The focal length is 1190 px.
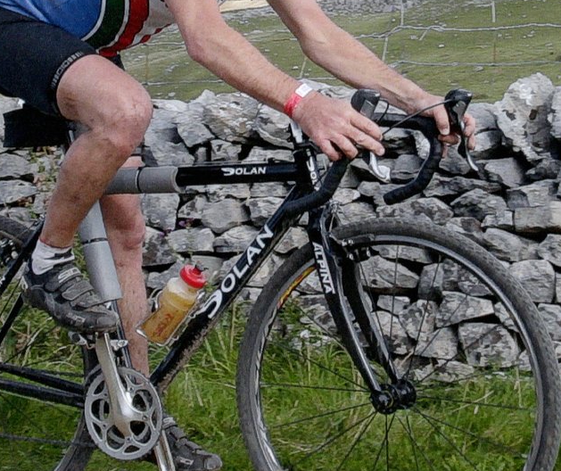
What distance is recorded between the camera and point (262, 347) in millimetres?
3726

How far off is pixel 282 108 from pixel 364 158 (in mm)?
1609

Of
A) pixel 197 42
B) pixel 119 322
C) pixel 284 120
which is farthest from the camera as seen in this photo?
pixel 284 120

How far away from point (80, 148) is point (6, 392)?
1127 mm

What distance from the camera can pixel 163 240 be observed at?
6006 millimetres

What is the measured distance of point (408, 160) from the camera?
220 inches

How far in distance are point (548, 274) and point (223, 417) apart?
1719mm

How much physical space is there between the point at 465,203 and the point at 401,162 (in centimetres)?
36

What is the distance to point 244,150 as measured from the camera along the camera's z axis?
5.91m

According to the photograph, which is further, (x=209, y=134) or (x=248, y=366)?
(x=209, y=134)

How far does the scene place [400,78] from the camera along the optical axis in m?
3.63

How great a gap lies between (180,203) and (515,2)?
83.3 feet

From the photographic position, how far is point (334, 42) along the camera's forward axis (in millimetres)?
3819

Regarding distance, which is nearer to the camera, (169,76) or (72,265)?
(72,265)

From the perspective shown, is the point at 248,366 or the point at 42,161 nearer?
the point at 248,366

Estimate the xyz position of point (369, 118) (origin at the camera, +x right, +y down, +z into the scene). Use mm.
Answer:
(248, -327, 3320)

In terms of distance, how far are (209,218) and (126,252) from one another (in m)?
1.84

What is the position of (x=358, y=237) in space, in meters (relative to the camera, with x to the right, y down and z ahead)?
(0.23, 0.01, 3.57)

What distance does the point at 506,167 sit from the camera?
220 inches

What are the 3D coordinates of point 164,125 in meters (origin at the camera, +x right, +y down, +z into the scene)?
(-0.59, -0.56, 6.09)

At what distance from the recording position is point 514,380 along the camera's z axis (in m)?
4.60

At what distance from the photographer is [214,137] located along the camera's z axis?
19.5 feet

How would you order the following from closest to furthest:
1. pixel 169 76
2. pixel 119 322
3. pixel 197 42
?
1. pixel 197 42
2. pixel 119 322
3. pixel 169 76
